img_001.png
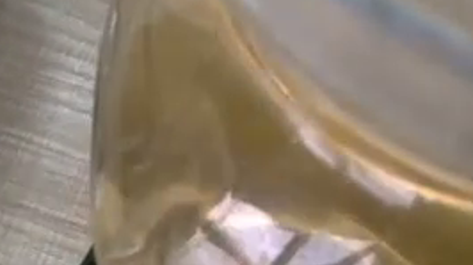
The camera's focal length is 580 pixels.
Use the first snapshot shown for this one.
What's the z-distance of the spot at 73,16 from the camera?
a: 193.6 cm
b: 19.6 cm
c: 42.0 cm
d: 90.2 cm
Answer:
b
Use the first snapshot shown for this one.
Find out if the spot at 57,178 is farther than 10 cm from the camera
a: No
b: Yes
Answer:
b
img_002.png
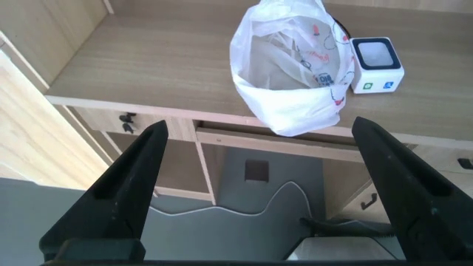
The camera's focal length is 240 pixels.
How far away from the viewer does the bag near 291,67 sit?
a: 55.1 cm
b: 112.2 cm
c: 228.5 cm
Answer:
a
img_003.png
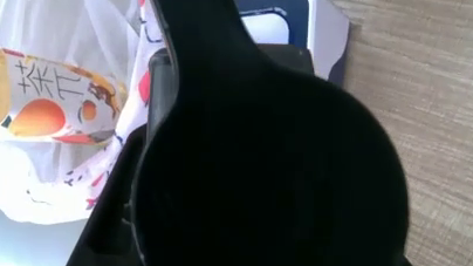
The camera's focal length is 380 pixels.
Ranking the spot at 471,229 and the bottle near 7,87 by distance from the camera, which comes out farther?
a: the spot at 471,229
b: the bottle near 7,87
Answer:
b
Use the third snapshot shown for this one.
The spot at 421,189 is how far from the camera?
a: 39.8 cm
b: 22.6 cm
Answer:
b
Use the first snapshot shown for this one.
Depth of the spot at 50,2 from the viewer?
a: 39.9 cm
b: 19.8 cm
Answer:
b
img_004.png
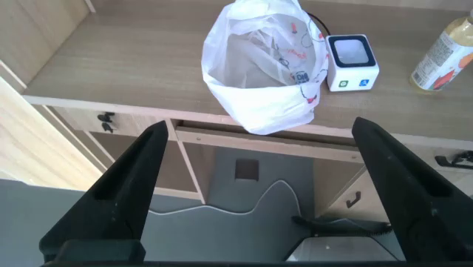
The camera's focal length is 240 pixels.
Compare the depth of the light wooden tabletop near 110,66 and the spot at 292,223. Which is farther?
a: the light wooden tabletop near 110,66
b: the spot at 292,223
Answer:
b
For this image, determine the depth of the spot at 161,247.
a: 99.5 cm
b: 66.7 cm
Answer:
a
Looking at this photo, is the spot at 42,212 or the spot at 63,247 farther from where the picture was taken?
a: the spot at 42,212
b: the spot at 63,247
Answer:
a
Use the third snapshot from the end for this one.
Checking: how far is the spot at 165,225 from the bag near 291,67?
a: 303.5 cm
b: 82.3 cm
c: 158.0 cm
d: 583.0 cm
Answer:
b
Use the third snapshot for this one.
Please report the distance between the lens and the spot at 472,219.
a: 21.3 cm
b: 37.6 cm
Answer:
a
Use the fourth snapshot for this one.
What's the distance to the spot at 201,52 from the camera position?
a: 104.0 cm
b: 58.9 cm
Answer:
b
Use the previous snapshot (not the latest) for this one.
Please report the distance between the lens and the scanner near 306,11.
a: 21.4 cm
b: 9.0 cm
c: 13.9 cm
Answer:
a
